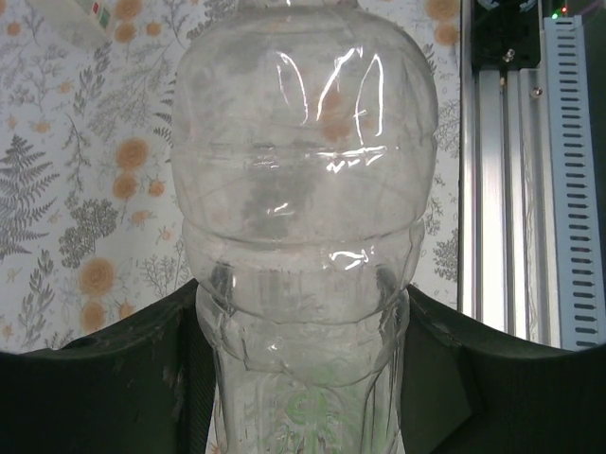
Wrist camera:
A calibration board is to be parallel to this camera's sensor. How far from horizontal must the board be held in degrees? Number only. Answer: 15
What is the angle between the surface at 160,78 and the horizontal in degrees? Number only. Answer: 0
